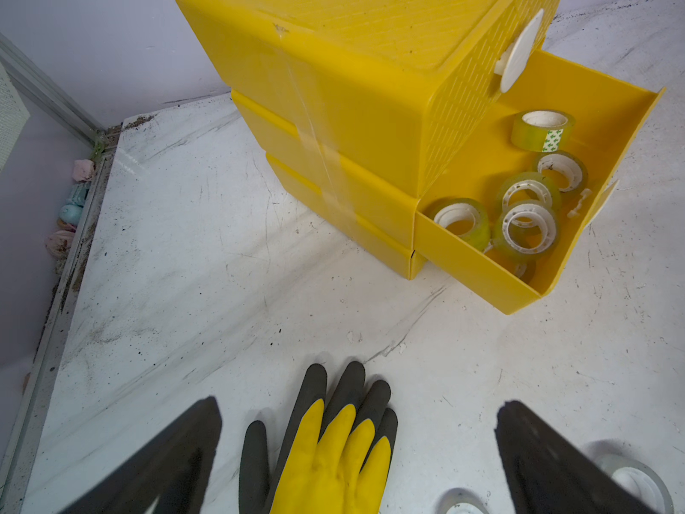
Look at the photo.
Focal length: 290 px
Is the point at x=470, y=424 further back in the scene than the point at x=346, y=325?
No.
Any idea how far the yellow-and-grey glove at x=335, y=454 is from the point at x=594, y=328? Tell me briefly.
Estimated: 26.8 centimeters.
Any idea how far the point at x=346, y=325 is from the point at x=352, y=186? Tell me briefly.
15.0 centimeters
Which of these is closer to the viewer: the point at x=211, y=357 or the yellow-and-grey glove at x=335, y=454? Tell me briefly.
The yellow-and-grey glove at x=335, y=454.
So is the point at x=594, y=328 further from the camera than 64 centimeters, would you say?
No.
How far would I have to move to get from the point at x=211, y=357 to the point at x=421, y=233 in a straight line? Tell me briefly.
The distance is about 26.4 centimeters.
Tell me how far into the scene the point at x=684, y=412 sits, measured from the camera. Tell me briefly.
The point at x=684, y=412 sits about 23.0 centimeters away.
